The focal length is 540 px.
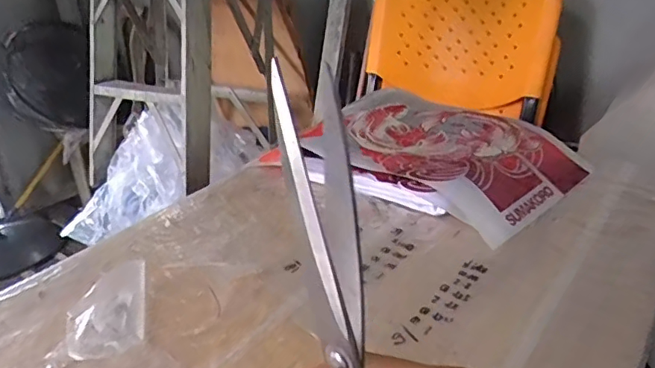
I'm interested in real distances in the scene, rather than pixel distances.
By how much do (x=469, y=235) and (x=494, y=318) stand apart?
14.0 centimetres

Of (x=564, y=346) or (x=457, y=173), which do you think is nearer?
(x=564, y=346)

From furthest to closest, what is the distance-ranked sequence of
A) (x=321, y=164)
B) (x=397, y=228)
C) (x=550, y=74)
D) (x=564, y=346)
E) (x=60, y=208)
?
(x=60, y=208) > (x=550, y=74) > (x=321, y=164) > (x=397, y=228) > (x=564, y=346)

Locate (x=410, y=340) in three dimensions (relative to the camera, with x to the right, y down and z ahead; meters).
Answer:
(0.074, 0.138, 0.478)

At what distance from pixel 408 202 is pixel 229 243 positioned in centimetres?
22.2

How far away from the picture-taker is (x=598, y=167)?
76.2 cm

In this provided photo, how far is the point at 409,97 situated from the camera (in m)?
0.893

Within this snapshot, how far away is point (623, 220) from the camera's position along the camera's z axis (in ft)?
2.040

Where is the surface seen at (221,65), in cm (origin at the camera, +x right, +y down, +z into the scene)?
(-34.3, -38.4, 175.7)

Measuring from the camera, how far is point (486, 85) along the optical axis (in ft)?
4.421

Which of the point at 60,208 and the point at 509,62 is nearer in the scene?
the point at 509,62

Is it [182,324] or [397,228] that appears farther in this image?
[397,228]

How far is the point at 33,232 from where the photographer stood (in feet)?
7.064

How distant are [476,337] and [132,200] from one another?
1211mm

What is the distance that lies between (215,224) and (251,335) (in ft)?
0.686

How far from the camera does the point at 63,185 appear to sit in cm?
242.5

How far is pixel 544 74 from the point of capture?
1.218 meters

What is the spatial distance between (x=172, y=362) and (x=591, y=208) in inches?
20.20

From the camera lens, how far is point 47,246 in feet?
7.146

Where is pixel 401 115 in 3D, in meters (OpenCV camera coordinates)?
(0.116, -0.107, 0.846)

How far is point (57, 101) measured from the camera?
215.1 cm

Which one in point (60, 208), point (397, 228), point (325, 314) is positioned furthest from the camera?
point (60, 208)

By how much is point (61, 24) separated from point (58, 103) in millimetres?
348
